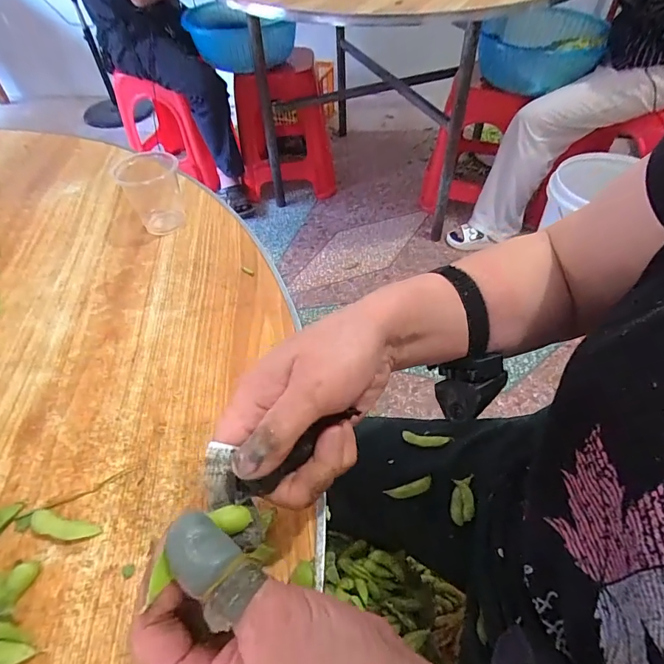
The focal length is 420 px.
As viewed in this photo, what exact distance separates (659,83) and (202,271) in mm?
1322

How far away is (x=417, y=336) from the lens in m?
0.276

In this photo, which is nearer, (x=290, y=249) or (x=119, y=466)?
(x=119, y=466)

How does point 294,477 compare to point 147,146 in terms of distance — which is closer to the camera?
point 294,477

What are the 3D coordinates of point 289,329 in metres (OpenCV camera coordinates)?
(-0.037, -0.002, 0.367)

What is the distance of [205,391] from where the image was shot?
33.0cm

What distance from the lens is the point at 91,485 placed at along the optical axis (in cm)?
28.3

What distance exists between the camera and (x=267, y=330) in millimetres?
366

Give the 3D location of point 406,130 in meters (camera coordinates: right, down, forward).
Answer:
(0.369, -0.995, 2.090)

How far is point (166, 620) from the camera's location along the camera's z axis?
0.174 m

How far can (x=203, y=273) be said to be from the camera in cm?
41.4

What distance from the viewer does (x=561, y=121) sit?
1199mm

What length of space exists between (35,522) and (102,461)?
0.161 ft

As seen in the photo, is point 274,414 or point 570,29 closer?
point 274,414

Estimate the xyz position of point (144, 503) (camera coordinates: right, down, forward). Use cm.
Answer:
(-12.2, 11.1, 27.5)

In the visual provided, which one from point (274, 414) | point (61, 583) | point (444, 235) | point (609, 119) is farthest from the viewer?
point (444, 235)

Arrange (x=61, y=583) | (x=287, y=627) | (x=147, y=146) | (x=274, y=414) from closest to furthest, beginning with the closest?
(x=287, y=627) < (x=274, y=414) < (x=61, y=583) < (x=147, y=146)

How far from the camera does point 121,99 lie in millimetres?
1505

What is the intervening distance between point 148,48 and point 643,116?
1436mm

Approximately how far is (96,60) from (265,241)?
1328 millimetres

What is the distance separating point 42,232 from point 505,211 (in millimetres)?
1288

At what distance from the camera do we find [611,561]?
23.2 cm

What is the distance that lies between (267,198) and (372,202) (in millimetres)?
417
